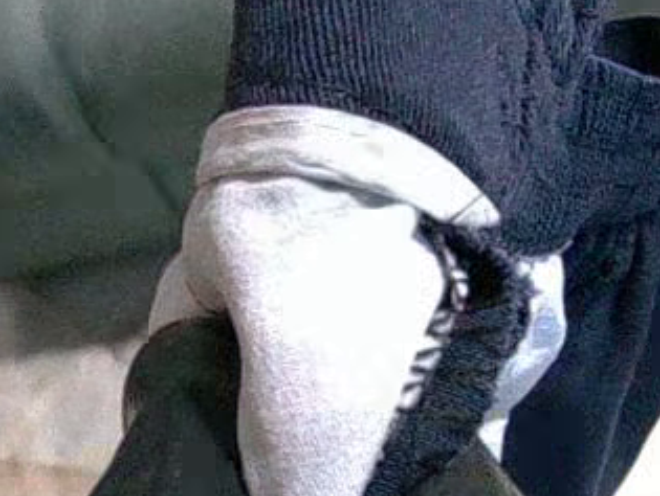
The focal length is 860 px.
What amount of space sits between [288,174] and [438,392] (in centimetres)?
2.1

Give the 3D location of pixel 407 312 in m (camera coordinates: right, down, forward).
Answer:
(0.006, 0.005, 0.067)

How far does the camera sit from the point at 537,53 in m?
0.11

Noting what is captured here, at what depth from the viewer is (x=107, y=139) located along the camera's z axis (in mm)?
685

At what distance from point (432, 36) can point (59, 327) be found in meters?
0.95

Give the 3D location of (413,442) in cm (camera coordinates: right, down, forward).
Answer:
(0.6, 1.5, 6.5)

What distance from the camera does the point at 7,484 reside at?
0.88 meters

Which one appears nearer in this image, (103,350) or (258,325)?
(258,325)

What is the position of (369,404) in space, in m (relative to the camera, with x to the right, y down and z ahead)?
(0.003, 0.012, 0.064)

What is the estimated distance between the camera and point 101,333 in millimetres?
951

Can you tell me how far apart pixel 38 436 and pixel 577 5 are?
0.89m

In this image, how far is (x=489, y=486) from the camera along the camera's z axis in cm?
6.7

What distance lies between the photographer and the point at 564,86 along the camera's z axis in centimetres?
11.7

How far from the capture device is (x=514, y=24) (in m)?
0.10

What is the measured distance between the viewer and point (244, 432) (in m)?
0.06

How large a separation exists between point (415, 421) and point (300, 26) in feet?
0.12

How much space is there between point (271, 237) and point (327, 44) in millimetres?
19

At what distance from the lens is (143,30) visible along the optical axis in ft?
2.03

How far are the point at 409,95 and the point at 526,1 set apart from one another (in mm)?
38
